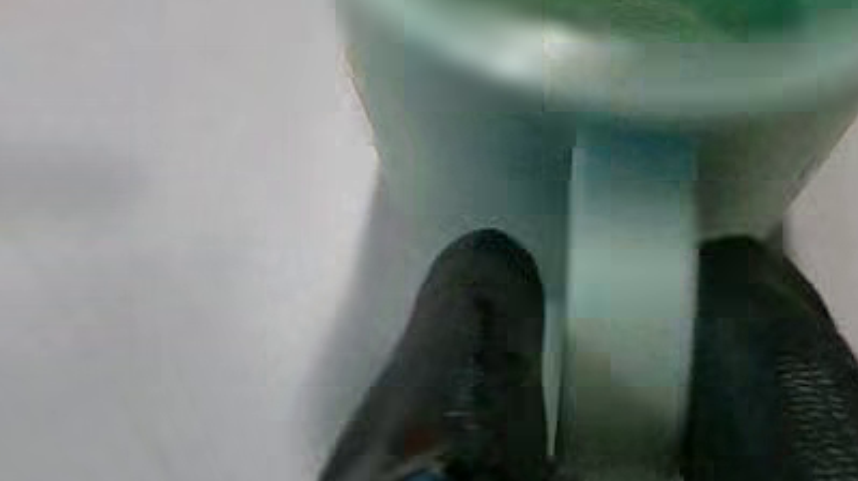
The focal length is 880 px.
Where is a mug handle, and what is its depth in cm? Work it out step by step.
Position in the image: (635, 224)
Opposite edges: (620, 475), (638, 132)
Size in the image = √((638 − 620)² + (475 − 132)²) = 343 px
Actual size ≈ 3.0 cm
Distance = focal length × actual size ÷ size in the image = 880 × 3.0 ÷ 343 = 7.7 cm
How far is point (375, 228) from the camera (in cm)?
16.3
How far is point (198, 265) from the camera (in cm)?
15.9
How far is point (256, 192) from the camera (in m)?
0.167
